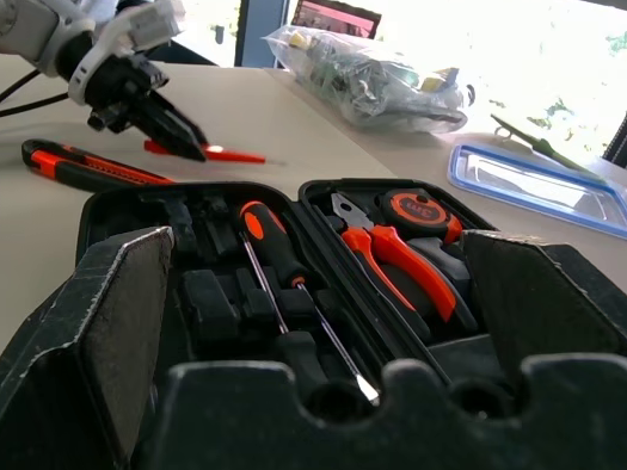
what is distance of pixel [245, 229] to the camera
Measure in centimetres.
Answer:
Estimated at 31.5 centimeters.
Between pixel [360, 282] and pixel [18, 39], which is further from where the shot was taken?
Answer:
It would be pixel [18, 39].
Find the depth of pixel [217, 279]. Measure in centimetres.
Answer:
Its depth is about 27.4 centimeters.
What is the distance between the camera and pixel [73, 30]? Measure in centimetres.
Answer:
Maybe 35.8 centimeters.
Please compute the straight-line distance between pixel [73, 30] and pixel [108, 242]. Measure in centimetres.
Answer:
Around 36.0 centimeters, point to point.
So is pixel [108, 242] further from the camera than 4 centimeters, would you say? True or false?
Answer:
True.
From the camera's point of view, is pixel [535, 344] more than 10 centimeters away? True or false?
Answer:
False.
